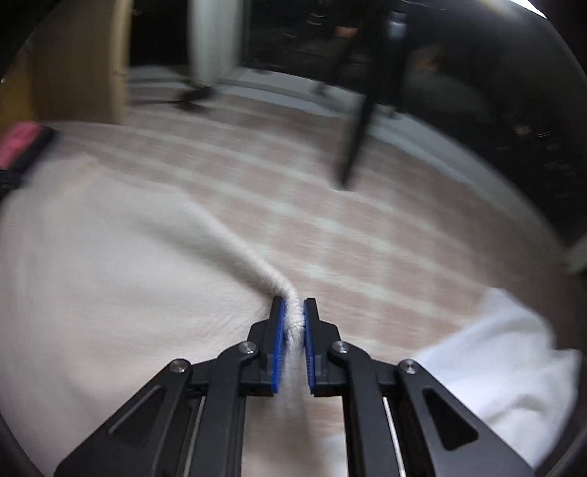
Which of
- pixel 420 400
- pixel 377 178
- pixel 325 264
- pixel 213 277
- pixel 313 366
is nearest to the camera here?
pixel 420 400

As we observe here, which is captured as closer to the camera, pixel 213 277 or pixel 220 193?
pixel 213 277

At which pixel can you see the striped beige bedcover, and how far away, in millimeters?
[330,206], 218 millimeters

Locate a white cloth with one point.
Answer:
(499, 367)

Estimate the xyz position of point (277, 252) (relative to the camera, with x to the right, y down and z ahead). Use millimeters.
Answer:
(-13, 7, 189)

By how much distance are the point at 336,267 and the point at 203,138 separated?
220 millimetres

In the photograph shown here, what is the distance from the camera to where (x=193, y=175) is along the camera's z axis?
0.708 ft

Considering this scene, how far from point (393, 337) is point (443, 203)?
194 millimetres

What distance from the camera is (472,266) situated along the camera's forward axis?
208mm

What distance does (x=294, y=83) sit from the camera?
0.289 metres

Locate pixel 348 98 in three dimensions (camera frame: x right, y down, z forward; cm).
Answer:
(8.6, -22.6, 28.8)

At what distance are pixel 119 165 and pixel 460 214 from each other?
0.461 meters

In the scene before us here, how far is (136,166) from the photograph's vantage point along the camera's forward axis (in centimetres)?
21.5

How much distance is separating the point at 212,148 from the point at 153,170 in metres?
0.076

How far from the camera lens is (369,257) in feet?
0.649

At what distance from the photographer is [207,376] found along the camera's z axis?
0.064 metres

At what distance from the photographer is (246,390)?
64 millimetres

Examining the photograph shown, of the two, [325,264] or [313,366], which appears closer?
[313,366]

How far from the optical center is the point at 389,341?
6.36 inches
